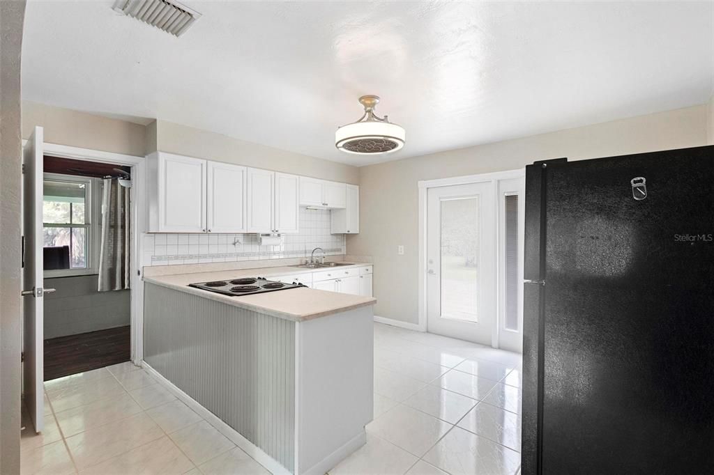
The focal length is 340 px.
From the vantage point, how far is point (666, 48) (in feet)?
6.50

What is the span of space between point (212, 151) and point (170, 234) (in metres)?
0.99

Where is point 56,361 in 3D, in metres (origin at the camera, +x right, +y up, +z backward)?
(-3.16, -1.30, -3.55)

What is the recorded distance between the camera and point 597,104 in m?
2.83

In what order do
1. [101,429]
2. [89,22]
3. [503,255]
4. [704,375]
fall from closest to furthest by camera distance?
[704,375], [89,22], [101,429], [503,255]

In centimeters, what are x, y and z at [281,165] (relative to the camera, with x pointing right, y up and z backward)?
(-97, 92, -433)

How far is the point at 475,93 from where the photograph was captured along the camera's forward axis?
263cm

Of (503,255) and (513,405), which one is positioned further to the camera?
(503,255)

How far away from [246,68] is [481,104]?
1.88 metres

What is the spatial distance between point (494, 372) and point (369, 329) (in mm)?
1858

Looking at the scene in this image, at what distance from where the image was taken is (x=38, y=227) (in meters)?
2.25

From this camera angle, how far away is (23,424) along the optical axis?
2.38 m

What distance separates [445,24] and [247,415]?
2520 mm

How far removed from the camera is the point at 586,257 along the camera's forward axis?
1.08 meters

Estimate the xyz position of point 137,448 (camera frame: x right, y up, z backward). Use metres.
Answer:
(-1.36, -1.31, -2.10)

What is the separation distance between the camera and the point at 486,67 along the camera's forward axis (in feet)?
7.32

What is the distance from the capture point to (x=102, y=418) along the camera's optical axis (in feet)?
7.98

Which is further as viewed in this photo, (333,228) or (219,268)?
(333,228)

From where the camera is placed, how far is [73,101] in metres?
2.76

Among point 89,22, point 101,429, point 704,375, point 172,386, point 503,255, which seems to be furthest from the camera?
point 503,255

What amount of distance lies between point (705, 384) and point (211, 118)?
3.61 metres

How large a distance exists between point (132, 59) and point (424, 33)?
1.81 metres

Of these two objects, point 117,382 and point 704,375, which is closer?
point 704,375
